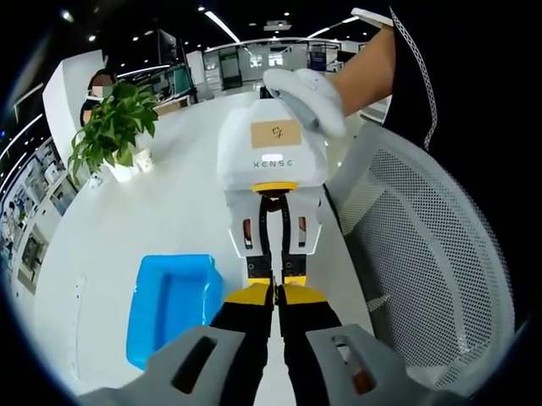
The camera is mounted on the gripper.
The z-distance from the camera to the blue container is 8.5 inches.
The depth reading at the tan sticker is 3.3 inches.
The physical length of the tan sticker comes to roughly 1.0 inches.
